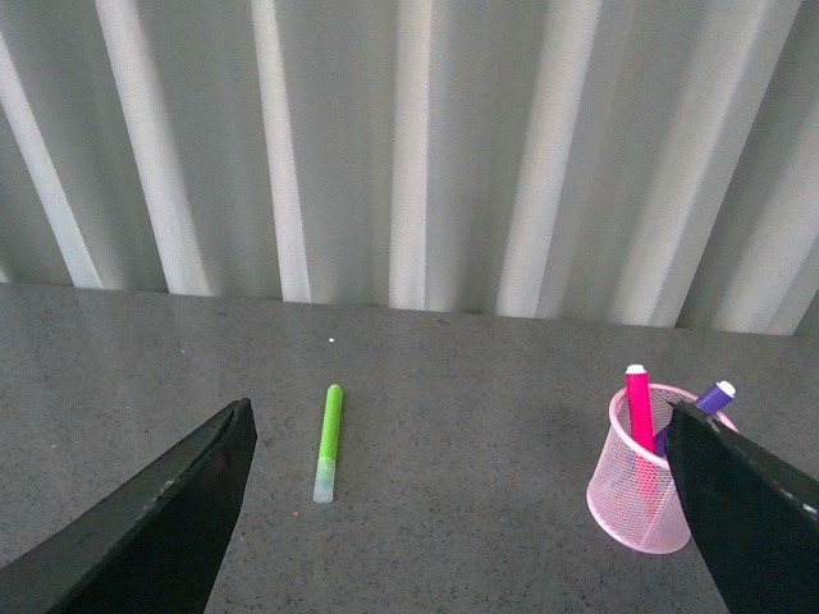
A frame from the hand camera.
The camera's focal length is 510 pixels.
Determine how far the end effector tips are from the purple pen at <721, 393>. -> The gap is 0.316 m.
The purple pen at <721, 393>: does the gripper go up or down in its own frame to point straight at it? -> The gripper should go down.
